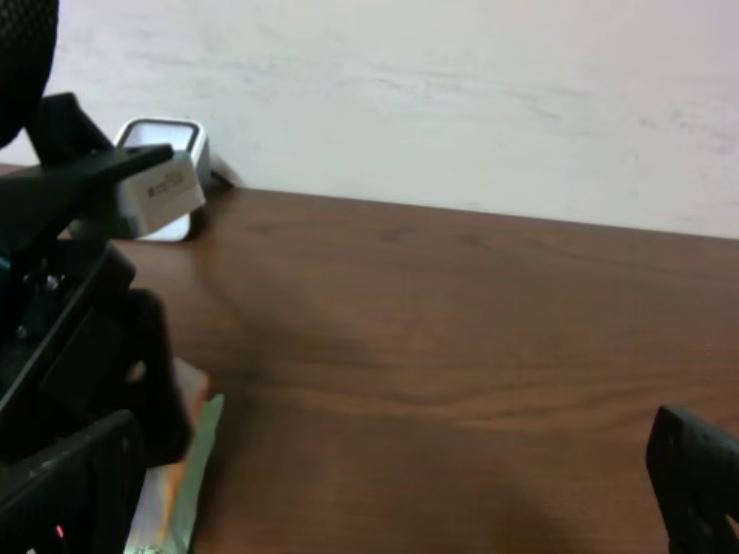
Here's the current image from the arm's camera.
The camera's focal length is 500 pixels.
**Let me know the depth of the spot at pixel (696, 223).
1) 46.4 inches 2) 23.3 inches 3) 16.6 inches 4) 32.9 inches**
2)

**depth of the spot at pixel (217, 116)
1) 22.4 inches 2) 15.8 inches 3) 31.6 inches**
1)

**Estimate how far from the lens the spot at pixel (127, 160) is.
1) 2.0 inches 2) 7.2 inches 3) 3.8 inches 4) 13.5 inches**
2)

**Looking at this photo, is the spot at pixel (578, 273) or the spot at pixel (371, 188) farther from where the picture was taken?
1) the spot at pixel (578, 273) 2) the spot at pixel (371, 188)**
2)

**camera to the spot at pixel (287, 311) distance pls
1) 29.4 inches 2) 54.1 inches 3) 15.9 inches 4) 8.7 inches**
3)

